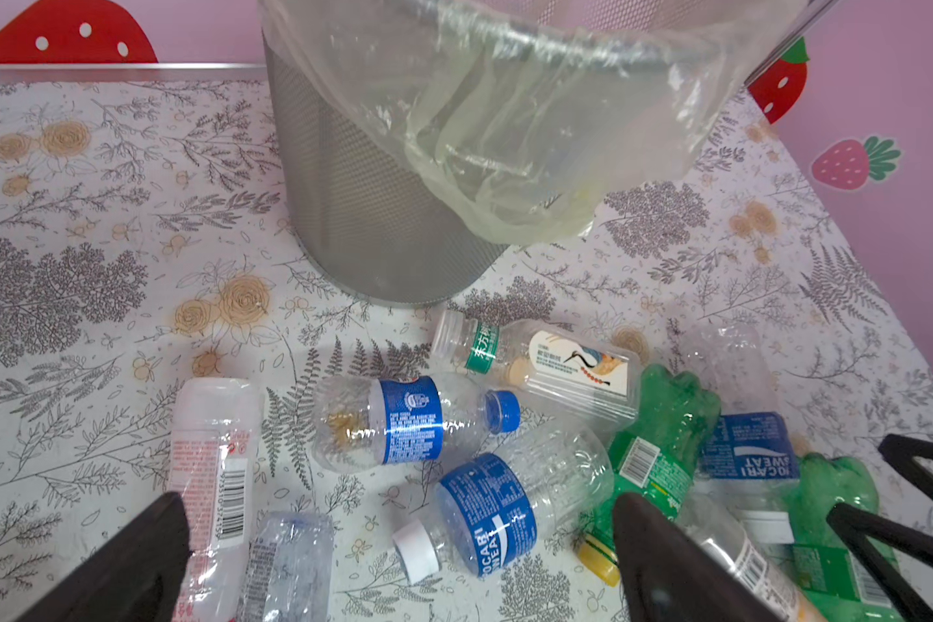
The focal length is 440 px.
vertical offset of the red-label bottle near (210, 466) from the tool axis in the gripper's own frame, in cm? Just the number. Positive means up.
-13
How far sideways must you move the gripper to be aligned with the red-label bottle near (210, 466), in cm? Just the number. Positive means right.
-12
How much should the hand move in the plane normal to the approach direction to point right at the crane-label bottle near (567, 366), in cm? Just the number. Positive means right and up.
[13, -13]
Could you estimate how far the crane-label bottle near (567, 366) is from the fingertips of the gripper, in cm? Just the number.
28
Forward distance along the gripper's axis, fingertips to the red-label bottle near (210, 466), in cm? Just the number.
13
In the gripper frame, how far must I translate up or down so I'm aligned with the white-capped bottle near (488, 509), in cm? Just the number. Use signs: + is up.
-17
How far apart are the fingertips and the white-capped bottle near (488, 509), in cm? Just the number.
22
